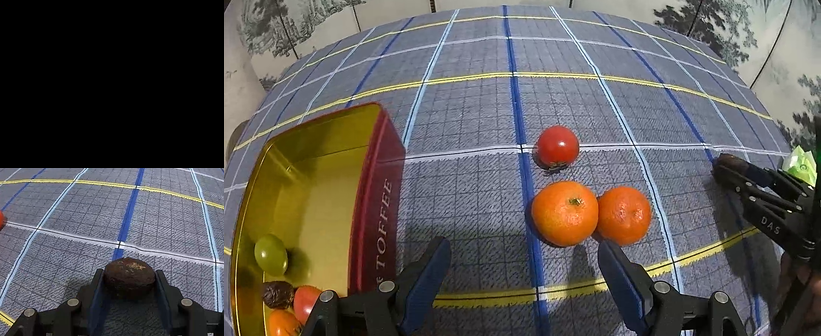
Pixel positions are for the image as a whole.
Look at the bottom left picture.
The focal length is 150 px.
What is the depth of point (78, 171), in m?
0.25
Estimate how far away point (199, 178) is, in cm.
25.7
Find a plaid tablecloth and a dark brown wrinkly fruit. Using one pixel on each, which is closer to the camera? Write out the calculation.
Plaid tablecloth: at (154, 216), depth ≈ 17.9 cm
Dark brown wrinkly fruit: at (129, 276), depth ≈ 10.1 cm
Compare the depths: 10.1 < 17.9
Answer: dark brown wrinkly fruit
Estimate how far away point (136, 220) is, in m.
0.17
